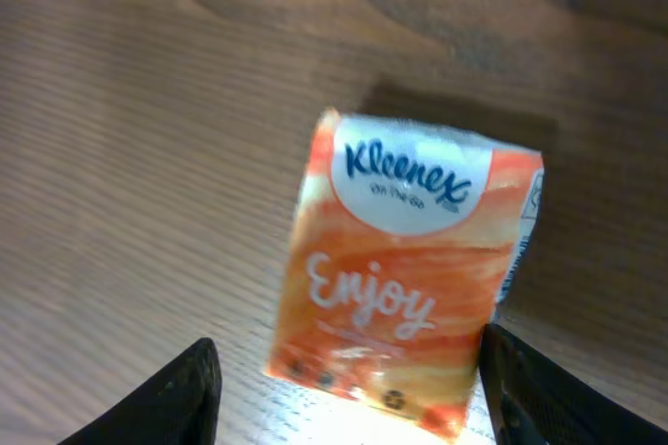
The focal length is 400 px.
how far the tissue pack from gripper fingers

2.7 centimeters.

